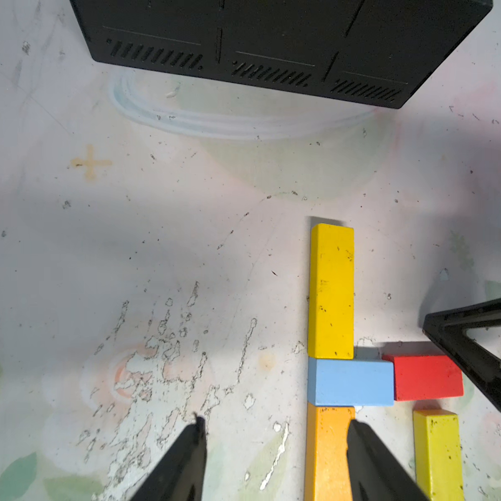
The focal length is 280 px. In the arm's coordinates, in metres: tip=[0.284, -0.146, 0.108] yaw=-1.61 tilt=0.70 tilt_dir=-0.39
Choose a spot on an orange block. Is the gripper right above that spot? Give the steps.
Orange block: pixel (326, 451)
Spot straight below the gripper: (237, 370)
Error right in the picture ≈ 0.057 m
Error up in the picture ≈ -0.048 m
Picture right, in the arm's axes = (cos(yaw), sin(yaw)) = (cos(-1.61), sin(-1.61)) = (-0.039, -0.999)
Picture up, in the arm's axes = (-sin(yaw), cos(yaw)) = (0.999, -0.039)
Move = error right × picture right + error up × picture up = 0.057 × (-0.039, -0.999) + (-0.048) × (0.999, -0.039) = (-0.050, -0.055) m
Goal = tip + move = (0.284, -0.146) + (-0.050, -0.055) = (0.234, -0.201) m
Length of the move = √((-0.050)² + (-0.055)²) = 0.074 m
Lined up (within 0.02 m)? 0.074 ≥ 0.02, so no
